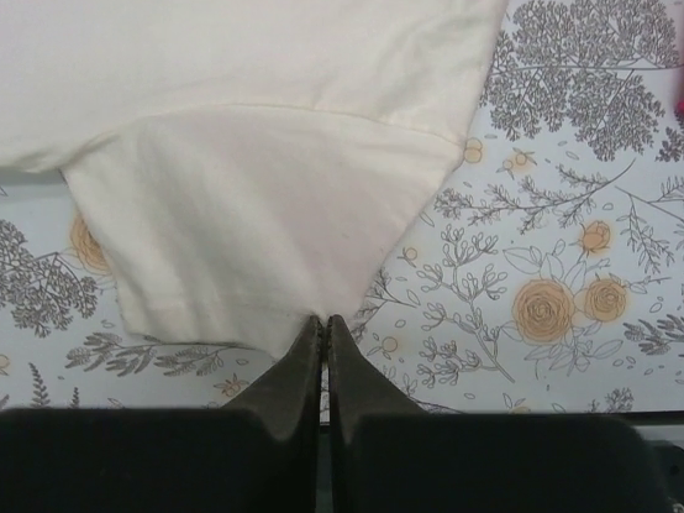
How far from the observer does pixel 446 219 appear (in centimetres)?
29.0

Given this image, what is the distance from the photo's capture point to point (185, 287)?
0.858 ft

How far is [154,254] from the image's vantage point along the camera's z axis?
0.26 m

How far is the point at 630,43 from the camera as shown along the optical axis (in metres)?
0.30

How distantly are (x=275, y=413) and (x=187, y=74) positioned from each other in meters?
0.25

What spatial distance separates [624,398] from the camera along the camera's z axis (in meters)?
0.30

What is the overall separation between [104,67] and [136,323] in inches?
5.67

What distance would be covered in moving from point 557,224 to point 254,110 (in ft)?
0.63

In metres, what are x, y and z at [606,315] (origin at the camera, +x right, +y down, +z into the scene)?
(0.164, 0.037, 0.301)

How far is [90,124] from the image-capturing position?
0.863ft

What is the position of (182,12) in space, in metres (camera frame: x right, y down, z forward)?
(-0.091, -0.138, 0.274)

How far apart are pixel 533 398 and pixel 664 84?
0.21 m

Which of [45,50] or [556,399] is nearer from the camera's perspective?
[45,50]

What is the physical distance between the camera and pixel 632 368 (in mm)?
303

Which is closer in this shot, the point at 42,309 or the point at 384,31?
the point at 42,309

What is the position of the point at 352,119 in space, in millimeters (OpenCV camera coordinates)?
(6, -77, 273)

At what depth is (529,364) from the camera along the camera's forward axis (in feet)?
0.97

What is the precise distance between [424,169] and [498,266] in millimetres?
75

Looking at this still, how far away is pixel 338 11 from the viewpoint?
0.28 meters

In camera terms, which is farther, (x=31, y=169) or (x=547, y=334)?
(x=547, y=334)

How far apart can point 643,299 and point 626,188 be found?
2.76 inches
